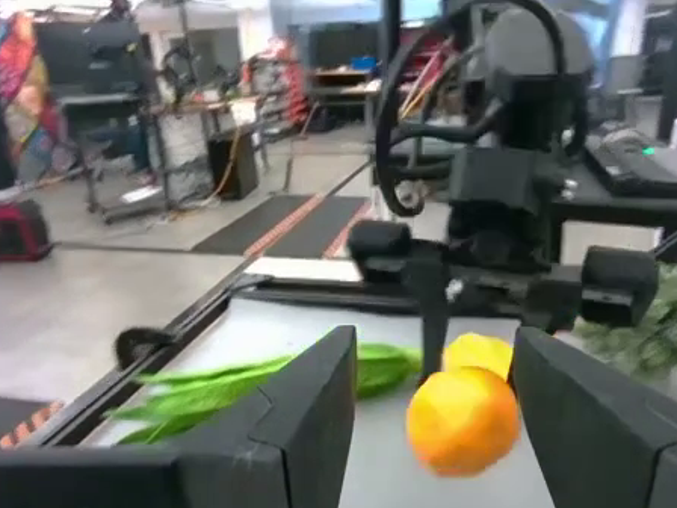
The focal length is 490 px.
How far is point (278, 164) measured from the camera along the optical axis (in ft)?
17.707

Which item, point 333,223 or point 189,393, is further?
point 333,223

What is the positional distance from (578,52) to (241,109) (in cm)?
481.4

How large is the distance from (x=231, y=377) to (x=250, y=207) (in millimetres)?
3738

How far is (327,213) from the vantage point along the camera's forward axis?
3.840 metres

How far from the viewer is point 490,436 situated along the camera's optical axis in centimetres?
25.6

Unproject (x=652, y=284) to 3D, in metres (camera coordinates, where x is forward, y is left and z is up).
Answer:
(0.250, -0.172, -0.017)

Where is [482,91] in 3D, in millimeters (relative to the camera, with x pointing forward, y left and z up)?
(292, -88, 99)

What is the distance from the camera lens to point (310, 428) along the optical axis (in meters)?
0.068

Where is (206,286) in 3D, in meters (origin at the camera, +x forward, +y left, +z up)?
(2.820, 0.725, -0.182)

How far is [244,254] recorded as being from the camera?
10.492 feet

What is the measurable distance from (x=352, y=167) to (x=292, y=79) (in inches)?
45.71

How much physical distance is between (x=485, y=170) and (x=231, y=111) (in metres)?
4.808

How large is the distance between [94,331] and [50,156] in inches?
121.16

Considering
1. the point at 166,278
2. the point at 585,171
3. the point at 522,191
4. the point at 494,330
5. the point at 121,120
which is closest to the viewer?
the point at 522,191

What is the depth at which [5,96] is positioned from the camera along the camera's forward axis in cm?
448.0

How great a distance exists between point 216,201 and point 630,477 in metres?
4.496

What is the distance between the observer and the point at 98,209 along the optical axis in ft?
13.360

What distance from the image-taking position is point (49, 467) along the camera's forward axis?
1.46 inches

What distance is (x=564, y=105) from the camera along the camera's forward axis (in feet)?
0.907

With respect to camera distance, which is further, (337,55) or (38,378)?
(337,55)

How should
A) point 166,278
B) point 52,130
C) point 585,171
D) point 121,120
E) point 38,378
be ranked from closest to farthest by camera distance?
point 585,171, point 38,378, point 166,278, point 121,120, point 52,130

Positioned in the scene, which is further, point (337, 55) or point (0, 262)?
point (337, 55)
